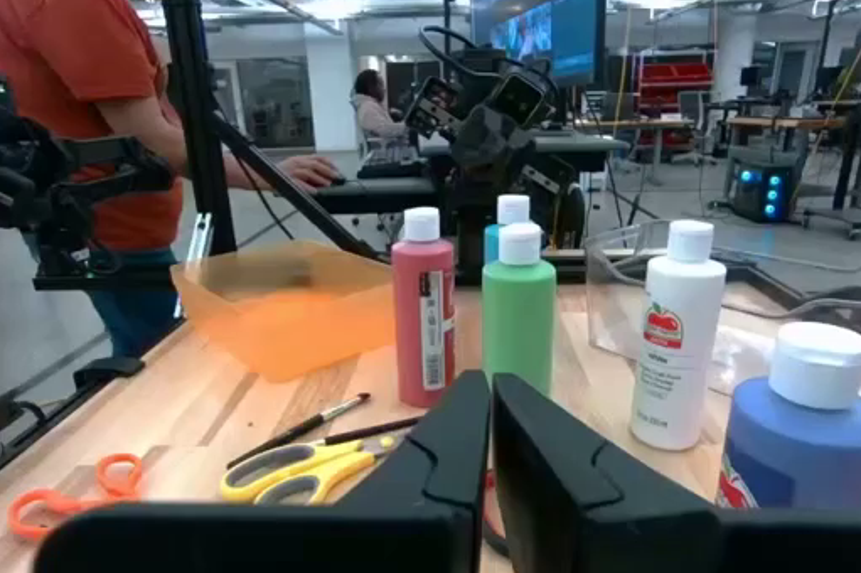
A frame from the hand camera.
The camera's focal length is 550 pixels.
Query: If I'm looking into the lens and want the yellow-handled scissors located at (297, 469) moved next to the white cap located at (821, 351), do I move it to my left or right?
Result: left
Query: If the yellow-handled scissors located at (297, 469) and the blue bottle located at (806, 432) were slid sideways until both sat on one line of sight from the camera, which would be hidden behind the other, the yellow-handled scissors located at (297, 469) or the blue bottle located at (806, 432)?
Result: the yellow-handled scissors
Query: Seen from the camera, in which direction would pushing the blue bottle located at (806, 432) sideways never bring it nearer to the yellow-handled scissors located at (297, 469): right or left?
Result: right
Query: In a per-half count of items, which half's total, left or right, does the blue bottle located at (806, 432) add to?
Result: right
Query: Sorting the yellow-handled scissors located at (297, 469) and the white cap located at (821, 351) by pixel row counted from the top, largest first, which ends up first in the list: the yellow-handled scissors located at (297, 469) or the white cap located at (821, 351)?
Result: the yellow-handled scissors
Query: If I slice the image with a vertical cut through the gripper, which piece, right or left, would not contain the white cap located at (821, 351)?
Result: left
